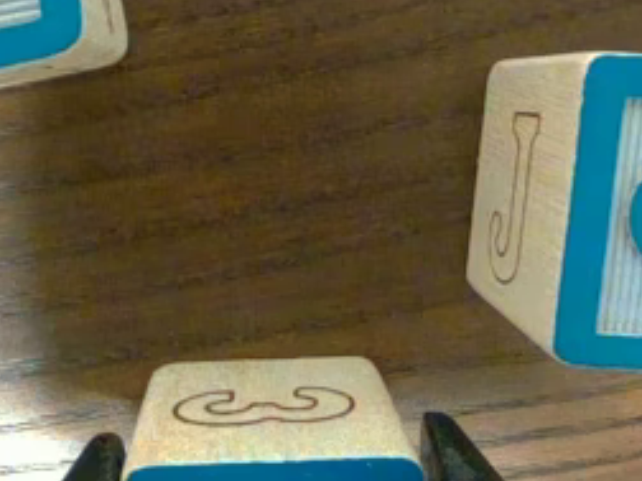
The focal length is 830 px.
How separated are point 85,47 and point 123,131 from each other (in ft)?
0.089

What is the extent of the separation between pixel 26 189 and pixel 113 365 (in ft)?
0.084

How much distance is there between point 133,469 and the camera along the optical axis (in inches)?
3.11

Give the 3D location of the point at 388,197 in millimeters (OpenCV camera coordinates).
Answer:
(8, -6, 108)

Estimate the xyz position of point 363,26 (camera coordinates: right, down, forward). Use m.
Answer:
(0.005, -0.027, 0.104)

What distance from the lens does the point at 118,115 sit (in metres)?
0.103

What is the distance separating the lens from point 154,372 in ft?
0.338

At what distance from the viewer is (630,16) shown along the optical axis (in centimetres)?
10.7

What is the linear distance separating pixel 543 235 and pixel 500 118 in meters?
0.020

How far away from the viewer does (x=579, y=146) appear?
0.257 feet

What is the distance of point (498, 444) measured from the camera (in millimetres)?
116

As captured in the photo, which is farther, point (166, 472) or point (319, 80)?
point (319, 80)

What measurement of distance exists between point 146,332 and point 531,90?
0.056 meters

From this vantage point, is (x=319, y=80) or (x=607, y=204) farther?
(x=319, y=80)

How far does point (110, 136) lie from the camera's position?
10.3cm

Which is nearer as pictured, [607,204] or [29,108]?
[607,204]

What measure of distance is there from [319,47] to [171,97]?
0.065 ft

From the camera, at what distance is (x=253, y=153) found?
0.105 metres

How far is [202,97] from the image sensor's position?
4.08 inches

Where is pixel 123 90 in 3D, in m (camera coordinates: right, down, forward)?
(-0.025, -0.019, 0.102)
